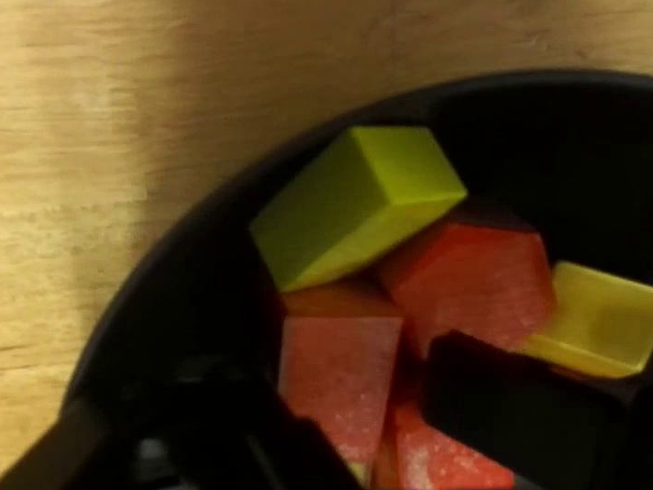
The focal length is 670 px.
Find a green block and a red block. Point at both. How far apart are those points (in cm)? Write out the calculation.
Green block: pixel (378, 188), depth ~ 13.1 cm
Red block: pixel (463, 275), depth ~ 14.9 cm
Difference in the image plane ~ 2.8 cm
Depth difference = 14.9 - 13.1 = 1.8 cm
Straight-line distance = sqrt(difference in the image plane**2 + depth difference**2) = sqrt(2.8**2 + 1.8**2) = 3.3 cm
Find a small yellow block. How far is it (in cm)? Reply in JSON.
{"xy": [598, 337], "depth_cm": 16.0}
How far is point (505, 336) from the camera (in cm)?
15.5
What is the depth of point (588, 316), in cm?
16.0
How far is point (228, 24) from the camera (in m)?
0.16
